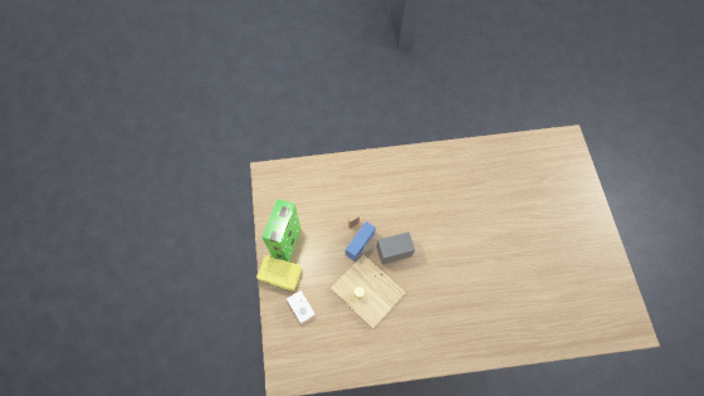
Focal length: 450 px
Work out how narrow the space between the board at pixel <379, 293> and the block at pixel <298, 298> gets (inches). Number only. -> 2.7
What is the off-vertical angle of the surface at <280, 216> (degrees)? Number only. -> 89
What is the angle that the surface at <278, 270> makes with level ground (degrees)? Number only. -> 0
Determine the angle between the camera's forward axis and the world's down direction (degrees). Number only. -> 24
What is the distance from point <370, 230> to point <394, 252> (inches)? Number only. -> 3.4
